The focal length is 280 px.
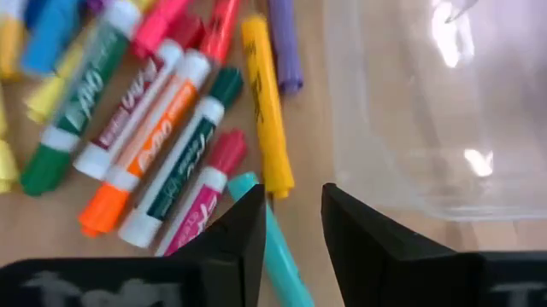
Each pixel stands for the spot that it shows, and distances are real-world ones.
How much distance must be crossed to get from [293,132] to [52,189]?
5.68 inches

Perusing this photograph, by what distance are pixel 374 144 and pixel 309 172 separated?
0.172 ft

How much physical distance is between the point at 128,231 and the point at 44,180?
2.07 inches

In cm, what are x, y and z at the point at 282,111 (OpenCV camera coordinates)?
(0.7, -2.7, 19.0)

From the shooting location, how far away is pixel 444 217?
19.2cm

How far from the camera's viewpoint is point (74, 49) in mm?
164

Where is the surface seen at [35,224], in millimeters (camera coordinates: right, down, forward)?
(-132, 42, 153)

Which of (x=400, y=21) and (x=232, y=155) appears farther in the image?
(x=400, y=21)

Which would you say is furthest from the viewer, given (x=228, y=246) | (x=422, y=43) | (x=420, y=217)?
(x=422, y=43)

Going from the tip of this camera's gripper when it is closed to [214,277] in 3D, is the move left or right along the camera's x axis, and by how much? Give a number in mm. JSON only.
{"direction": "left", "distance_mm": 19}

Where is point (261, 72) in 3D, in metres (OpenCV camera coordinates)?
(-0.007, -0.051, 0.179)

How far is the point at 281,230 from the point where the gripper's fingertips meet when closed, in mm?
71

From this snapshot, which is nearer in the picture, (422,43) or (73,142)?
(73,142)

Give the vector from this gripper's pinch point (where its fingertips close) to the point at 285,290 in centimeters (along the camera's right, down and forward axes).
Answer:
(-0.3, 6.1, 4.7)

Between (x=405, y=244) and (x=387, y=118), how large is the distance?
15.6 centimetres

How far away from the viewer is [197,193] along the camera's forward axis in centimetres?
15.9

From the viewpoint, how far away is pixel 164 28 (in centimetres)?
17.7

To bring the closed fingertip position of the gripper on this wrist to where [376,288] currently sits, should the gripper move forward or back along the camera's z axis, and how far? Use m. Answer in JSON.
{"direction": "back", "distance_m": 0.045}

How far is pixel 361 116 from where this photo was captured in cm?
19.9

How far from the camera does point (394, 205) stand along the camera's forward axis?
0.617 ft

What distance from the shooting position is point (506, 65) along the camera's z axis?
230 mm

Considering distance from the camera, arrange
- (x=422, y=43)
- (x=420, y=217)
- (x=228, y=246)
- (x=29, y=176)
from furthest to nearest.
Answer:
(x=422, y=43), (x=420, y=217), (x=29, y=176), (x=228, y=246)

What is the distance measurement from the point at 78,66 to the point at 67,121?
0.109 feet

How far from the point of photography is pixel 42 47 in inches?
6.37

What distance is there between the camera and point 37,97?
0.153 metres

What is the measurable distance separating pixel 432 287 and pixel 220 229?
45 millimetres
